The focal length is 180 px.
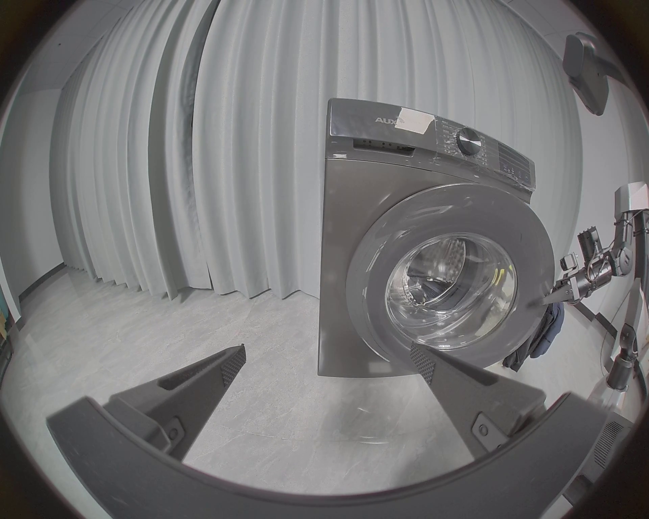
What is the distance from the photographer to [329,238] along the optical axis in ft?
1.219

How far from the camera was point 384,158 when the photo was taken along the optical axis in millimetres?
296

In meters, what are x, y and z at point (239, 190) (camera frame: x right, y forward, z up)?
(-0.420, 0.789, 0.341)

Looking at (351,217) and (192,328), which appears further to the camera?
(192,328)

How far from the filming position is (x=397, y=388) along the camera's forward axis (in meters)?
0.552

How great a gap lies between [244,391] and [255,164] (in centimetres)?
100.4

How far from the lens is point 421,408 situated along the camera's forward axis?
18.28 inches

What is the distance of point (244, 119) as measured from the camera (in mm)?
665

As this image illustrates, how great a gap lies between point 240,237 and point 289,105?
2.325 ft

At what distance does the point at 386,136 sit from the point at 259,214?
78.0 centimetres

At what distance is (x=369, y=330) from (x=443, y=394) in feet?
1.358

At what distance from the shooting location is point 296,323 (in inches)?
34.53

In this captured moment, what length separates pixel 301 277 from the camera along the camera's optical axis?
1039mm

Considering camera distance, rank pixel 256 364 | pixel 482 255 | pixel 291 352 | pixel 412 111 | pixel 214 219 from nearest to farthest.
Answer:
1. pixel 412 111
2. pixel 482 255
3. pixel 256 364
4. pixel 291 352
5. pixel 214 219

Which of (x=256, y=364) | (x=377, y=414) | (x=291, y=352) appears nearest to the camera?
(x=377, y=414)

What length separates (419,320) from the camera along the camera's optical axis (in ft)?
1.534

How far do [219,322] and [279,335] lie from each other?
1.135ft

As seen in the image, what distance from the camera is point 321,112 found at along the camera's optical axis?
2.104ft

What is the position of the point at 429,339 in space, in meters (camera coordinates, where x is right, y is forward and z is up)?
(0.335, 0.482, -0.255)

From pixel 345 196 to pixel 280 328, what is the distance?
733 mm

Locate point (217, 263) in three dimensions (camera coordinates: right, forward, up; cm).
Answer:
(-62.9, 94.4, -2.6)

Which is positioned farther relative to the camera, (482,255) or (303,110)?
(303,110)
